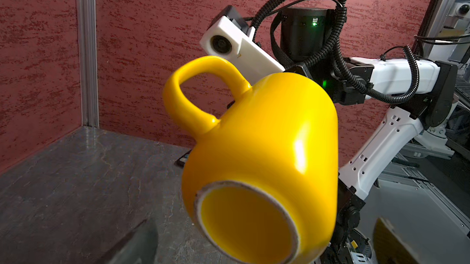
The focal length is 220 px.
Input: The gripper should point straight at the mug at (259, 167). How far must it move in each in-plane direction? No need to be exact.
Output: left: 0 centimetres, then up: 3 centimetres
